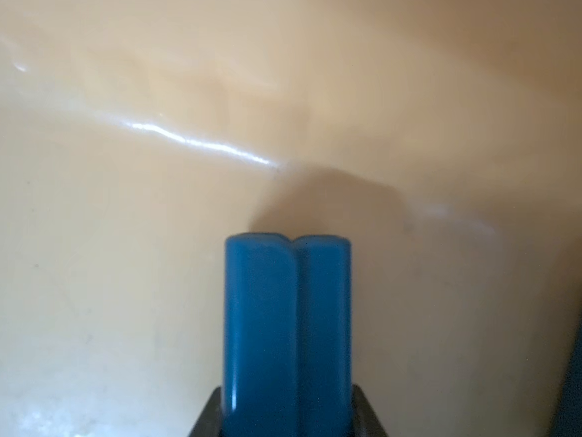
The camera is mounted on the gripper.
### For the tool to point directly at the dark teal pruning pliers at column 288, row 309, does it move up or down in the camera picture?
up

